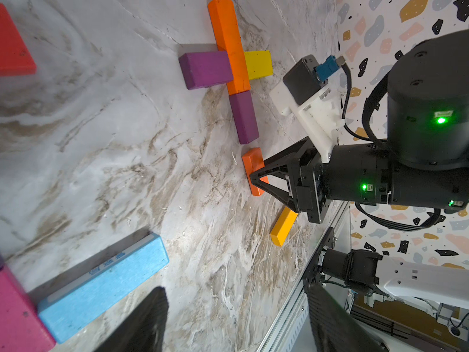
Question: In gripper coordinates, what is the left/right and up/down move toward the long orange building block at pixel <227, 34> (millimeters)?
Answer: 12mm to the left; 127mm up.

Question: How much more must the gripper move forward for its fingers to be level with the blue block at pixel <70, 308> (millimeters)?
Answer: Approximately 22mm.

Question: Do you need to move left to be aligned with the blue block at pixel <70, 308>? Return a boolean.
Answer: True

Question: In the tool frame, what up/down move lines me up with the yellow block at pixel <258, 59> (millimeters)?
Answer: 107mm up.

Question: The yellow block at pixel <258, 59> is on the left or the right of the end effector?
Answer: Right.

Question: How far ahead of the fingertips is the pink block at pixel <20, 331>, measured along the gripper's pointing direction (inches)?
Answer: Approximately 0.2in.

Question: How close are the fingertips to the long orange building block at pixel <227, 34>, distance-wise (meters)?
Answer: Approximately 0.245m.

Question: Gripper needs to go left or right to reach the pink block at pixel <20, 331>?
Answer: Left.

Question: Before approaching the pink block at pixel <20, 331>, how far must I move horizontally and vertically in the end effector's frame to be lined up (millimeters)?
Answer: 131mm to the left; 40mm down.

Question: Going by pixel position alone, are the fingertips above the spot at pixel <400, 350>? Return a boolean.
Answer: True.

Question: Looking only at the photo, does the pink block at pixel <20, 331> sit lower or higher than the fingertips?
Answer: Lower.

